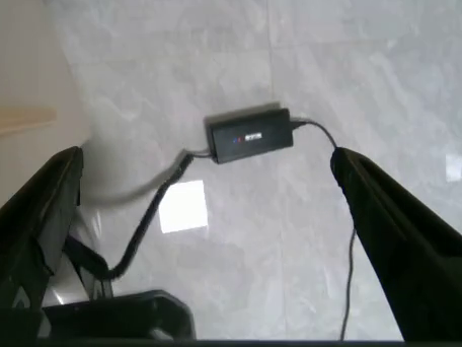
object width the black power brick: 4.0 in
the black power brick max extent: 8.4 in
